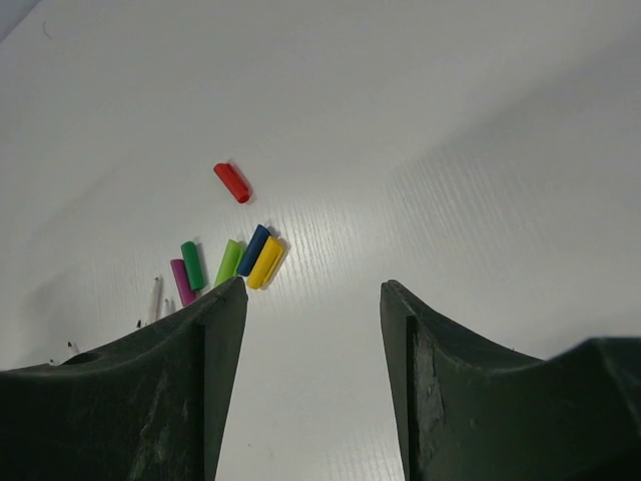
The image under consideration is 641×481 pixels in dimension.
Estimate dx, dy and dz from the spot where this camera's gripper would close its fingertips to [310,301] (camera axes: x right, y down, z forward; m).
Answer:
(-0.009, 0.029, 0.135)

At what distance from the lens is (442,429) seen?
0.069m

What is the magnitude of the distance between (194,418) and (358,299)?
7.11 inches

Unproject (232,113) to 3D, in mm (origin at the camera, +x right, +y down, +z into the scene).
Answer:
(-82, -107, 340)

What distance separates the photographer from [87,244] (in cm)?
41.6

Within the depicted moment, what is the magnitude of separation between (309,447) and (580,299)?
0.645 ft

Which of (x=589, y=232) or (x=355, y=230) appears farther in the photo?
(x=355, y=230)

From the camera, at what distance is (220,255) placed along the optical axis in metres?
0.329

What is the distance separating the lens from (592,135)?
0.215 m

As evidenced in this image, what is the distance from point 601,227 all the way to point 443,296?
9.2 cm

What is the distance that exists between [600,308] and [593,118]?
10.3cm

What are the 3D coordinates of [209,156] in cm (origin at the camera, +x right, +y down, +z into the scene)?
(-10.5, -7.1, 34.8)

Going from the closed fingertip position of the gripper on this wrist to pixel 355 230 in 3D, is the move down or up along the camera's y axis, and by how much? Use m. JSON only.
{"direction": "up", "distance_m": 0.021}

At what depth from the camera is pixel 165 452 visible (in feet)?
0.261

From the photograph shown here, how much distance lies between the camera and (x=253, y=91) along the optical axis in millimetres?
332

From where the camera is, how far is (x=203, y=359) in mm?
102

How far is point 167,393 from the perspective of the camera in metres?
0.080

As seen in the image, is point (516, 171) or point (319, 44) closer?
point (516, 171)

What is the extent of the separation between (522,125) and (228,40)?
0.861ft

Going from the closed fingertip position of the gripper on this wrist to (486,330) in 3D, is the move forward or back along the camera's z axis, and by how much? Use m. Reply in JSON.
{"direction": "forward", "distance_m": 0.080}

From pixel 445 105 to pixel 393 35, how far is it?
6.9cm

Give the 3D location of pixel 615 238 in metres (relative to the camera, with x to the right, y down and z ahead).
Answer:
(0.151, 0.001, 0.205)

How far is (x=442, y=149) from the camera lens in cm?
25.3

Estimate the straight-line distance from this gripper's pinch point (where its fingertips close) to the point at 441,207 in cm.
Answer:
13.0

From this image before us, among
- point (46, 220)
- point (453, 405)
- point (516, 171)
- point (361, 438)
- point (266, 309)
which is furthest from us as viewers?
point (46, 220)

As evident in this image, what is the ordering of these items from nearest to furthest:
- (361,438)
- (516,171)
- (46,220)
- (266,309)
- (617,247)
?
(617,247)
(516,171)
(361,438)
(266,309)
(46,220)

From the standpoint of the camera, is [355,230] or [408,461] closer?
[408,461]
